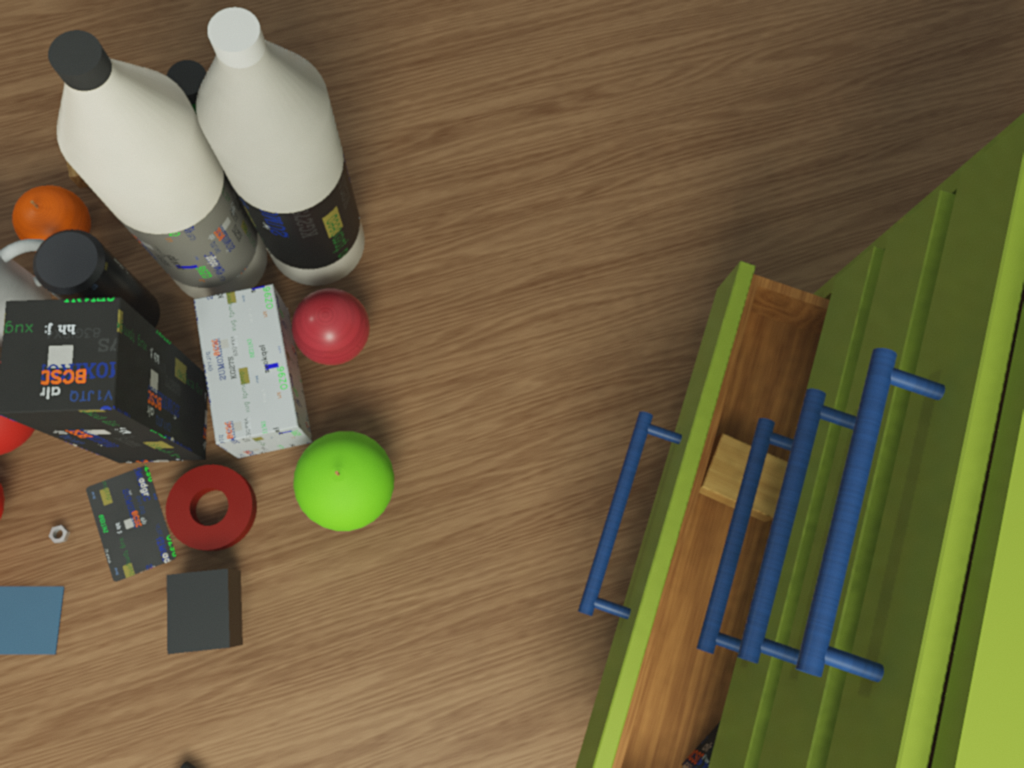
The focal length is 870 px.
<question>Out of pixel 200,457 and the bottle at 280,150, which one is the farther away?
(A) the bottle at 280,150
(B) pixel 200,457</question>
<answer>(B) pixel 200,457</answer>
<question>pixel 295,82 vs pixel 726,455, which is further away
(A) pixel 726,455
(B) pixel 295,82</question>
<answer>(A) pixel 726,455</answer>
<question>How far is the bottle at 280,150 located from the can at 89,273?
(A) 42.7 cm
(B) 19.7 cm</question>
<answer>(B) 19.7 cm</answer>
<question>please estimate depth for the can at 89,273
(A) 126.5 cm
(B) 65.3 cm</question>
<answer>(B) 65.3 cm</answer>
<question>What depth would a depth sensor at the camera report for pixel 110,305?
(A) 113.7 cm
(B) 57.1 cm
(C) 14.4 cm
(D) 28.7 cm</question>
<answer>(B) 57.1 cm</answer>
<question>Is pixel 241,372 less than 100 cm from the camera?
(A) No
(B) Yes</question>
<answer>(B) Yes</answer>
